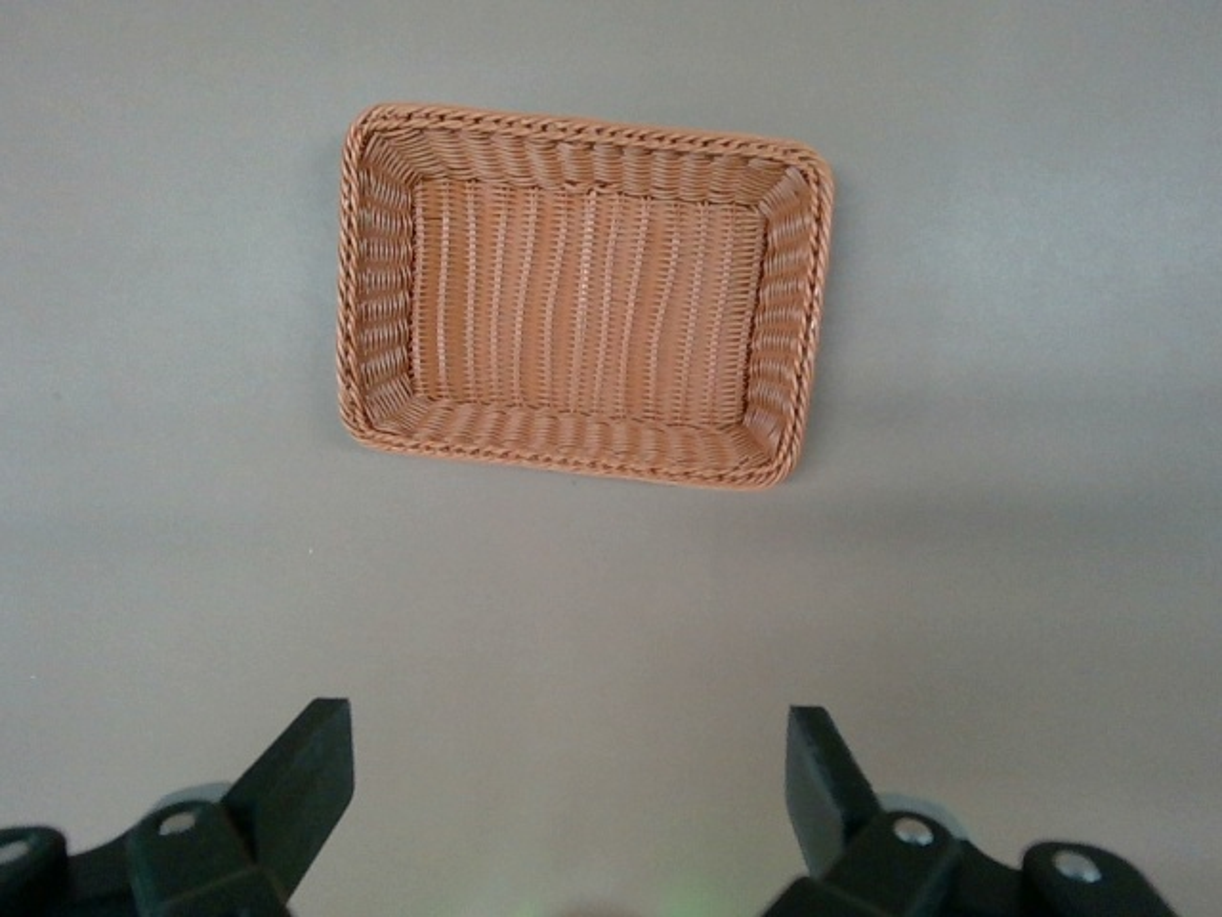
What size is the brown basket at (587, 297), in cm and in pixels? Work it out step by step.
Actual size ≈ 34.4 cm
Edges: (340, 273), (817, 319)
Size in pixels = √((817 − 340)² + (319 − 273)²) = 479 px
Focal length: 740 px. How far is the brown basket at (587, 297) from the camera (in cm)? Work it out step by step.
Depth = focal length × actual size / size in pixels = 740 × 34.4 / 479 = 53.1 cm
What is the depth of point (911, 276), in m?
0.575
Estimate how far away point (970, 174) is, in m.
0.560
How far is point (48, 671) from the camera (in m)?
0.666
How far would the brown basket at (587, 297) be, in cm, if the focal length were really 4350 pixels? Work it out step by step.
Depth = focal length × actual size / size in pixels = 4350 × 34.4 / 479 = 312.4 cm
